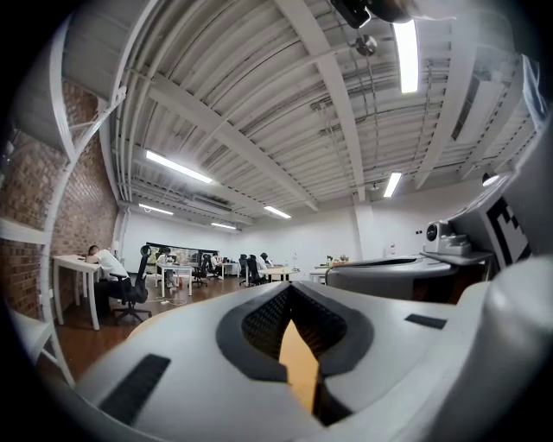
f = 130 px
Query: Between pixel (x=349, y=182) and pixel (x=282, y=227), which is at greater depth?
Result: That would be pixel (x=282, y=227).
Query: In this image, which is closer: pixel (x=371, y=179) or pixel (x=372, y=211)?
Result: Pixel (x=371, y=179) is the nearer one.
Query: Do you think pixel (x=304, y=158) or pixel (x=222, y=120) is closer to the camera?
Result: It's pixel (x=222, y=120).
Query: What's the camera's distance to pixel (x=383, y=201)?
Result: 3.31 m or so.
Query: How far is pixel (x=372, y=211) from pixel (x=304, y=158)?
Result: Around 2.72 m, point to point.
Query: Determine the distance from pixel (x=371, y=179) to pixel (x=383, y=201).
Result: 1.02 m
